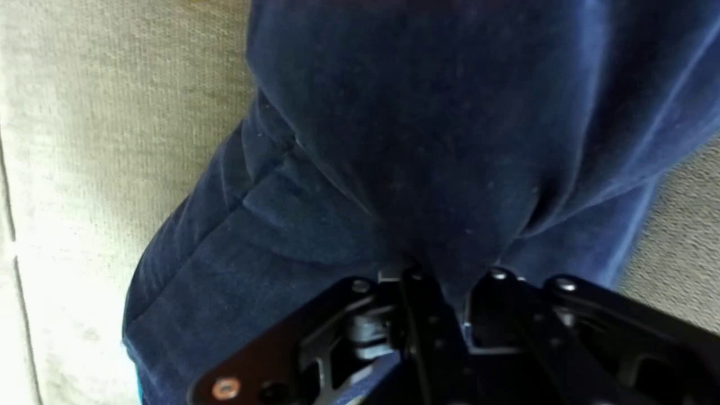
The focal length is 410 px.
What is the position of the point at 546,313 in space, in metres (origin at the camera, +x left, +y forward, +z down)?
(-0.045, 0.102, 0.027)

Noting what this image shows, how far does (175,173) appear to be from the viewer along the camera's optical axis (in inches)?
14.02

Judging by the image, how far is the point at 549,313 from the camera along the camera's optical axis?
0.10 meters

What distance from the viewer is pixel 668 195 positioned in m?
0.31

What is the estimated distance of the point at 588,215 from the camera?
0.896 ft

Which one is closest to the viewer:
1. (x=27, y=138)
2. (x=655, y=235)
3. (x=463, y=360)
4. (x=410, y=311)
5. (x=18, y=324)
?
(x=463, y=360)

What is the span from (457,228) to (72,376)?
0.46 metres

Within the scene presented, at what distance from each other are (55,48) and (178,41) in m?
0.09

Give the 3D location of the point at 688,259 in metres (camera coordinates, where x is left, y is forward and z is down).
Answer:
(-0.229, 0.290, 0.038)

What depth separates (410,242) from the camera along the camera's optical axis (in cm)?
14.2

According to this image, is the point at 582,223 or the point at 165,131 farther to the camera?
the point at 165,131

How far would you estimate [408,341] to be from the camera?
0.344 ft

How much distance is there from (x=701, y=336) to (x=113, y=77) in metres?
0.39

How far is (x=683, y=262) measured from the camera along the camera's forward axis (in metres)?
0.29

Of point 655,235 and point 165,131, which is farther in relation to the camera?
point 165,131

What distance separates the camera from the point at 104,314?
39.3 centimetres

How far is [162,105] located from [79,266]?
0.17 metres

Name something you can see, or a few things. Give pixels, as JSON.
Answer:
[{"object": "blue cylindrical pillow", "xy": [427, 141]}]
